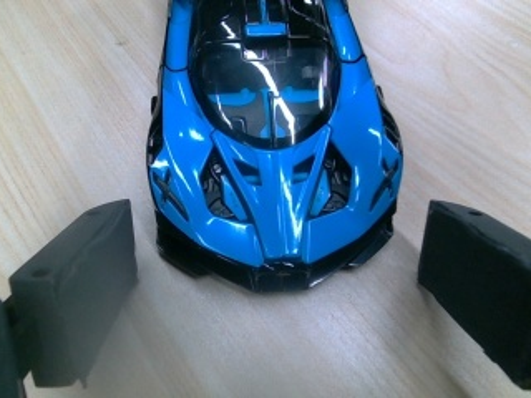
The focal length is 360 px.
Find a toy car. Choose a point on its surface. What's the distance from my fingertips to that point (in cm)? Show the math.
Where the fingertips would meet: at (273, 219), depth: about 11.2 cm
Toy car: at (276, 150), depth: about 9.6 cm
Forward = object depth - fingertip depth = 9.6 - 11.2 = -1.6 cm
Right of the fingertips: about -0.1 cm
Down from the fingertips: about -1.9 cm
Straight-line distance = sqrt(forward^2 + right^2 + down^2) = sqrt((-1.6)^2 + (-0.1)^2 + (-1.9)^2) = 2.5 cm
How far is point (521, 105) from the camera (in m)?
0.132
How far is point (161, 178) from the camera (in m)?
0.092
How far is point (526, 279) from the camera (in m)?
0.060
